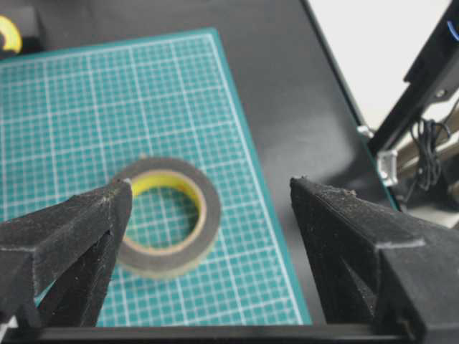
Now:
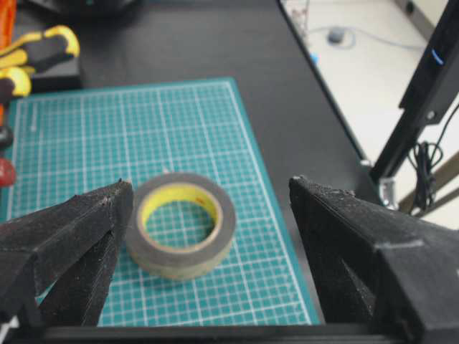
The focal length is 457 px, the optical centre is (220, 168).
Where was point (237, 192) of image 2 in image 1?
[223, 173]
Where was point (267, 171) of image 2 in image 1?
[255, 145]
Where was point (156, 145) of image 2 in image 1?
[132, 120]
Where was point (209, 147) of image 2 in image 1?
[190, 120]
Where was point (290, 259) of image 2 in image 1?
[280, 249]
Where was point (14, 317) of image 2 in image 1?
on the gripper
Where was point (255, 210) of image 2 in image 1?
[242, 193]
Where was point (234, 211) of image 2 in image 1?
[219, 199]
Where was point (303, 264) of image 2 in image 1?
[292, 253]
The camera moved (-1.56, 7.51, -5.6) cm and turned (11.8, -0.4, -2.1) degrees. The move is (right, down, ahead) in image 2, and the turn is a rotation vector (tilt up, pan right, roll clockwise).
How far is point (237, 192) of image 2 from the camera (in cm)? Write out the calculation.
Same point in image 1: (223, 173)
Lens distortion: small
With the camera's turn undone = (223, 173) rotated by (-11.8, 0.4, 2.1) degrees = (224, 269)
Disparity in y = 269 - 192 = 77 px
Pixels from centre = 269 - 168 = 101 px
Depth = (focal length · move down - pixels from centre · move ahead) / disparity = (457 · 7.51 - 101 · (-5.6)) / 77 = (3432.07 - (-565.6)) / 77 = 3997.67 / 77 = 51.9 cm
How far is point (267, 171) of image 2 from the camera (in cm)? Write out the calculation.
Same point in image 1: (255, 145)
Lens distortion: small
With the camera's turn undone = (255, 145) rotated by (-11.8, 0.4, 2.1) degrees = (258, 241)
Disparity in y = 241 - 171 = 70 px
Pixels from centre = 241 - 168 = 73 px
Depth = (focal length · move down - pixels from centre · move ahead) / disparity = (457 · 7.51 - 73 · (-5.6)) / 70 = (3432.07 - (-408.8)) / 70 = 3840.87 / 70 = 54.9 cm
